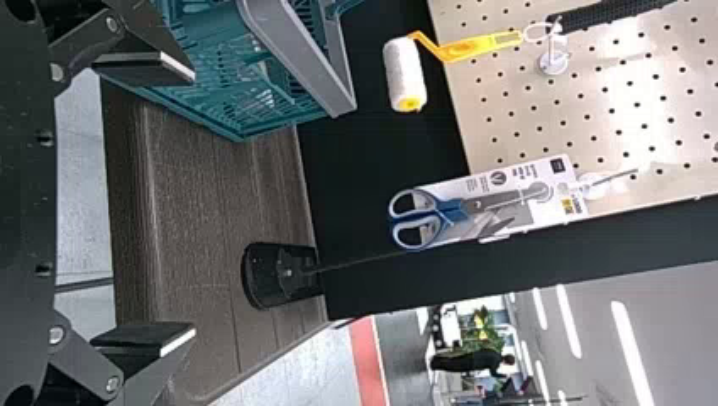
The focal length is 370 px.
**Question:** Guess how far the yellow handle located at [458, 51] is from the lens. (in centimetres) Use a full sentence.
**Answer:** The z-distance from the camera to the yellow handle located at [458, 51] is 42.1 cm.

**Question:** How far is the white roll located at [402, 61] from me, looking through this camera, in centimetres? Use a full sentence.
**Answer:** The white roll located at [402, 61] sits 42.5 cm from the camera.

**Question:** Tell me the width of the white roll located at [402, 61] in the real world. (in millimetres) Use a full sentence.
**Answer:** Measured across, the white roll located at [402, 61] comes to 40 mm.

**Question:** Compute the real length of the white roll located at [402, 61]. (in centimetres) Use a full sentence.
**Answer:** The object referred to as the white roll located at [402, 61] is roughly 8.5 cm long.

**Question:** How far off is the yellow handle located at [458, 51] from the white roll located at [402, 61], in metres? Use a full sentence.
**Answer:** As the crow flies, the white roll located at [402, 61] to the yellow handle located at [458, 51] is 0.065 m.

